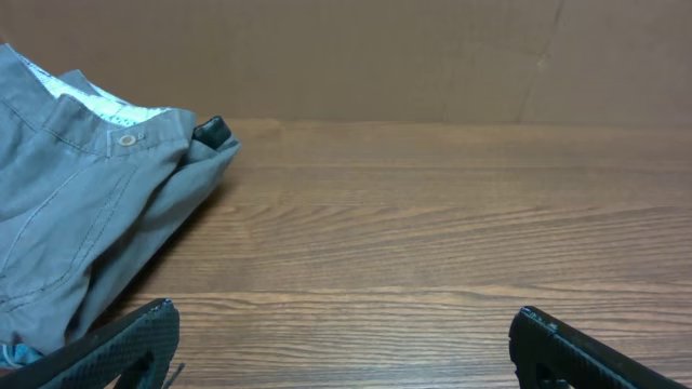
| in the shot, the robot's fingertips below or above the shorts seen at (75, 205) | Below. |
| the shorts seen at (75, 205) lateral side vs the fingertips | Left. |
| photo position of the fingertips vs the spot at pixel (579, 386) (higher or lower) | Higher. |
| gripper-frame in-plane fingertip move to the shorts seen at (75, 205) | 184 millimetres to the left and 38 millimetres down. |
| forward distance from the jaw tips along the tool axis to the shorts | 138 millimetres. |
